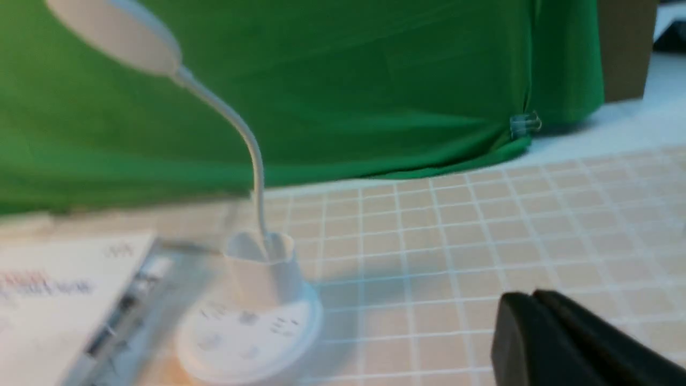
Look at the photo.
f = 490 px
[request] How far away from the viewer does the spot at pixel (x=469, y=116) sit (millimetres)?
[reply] 642
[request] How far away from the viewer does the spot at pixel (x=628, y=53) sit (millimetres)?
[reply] 728
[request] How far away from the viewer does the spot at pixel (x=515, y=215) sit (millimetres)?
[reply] 570
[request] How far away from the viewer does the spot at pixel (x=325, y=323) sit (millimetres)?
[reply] 471
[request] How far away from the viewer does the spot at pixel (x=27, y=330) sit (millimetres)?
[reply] 442
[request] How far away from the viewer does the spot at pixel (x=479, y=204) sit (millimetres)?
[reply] 595
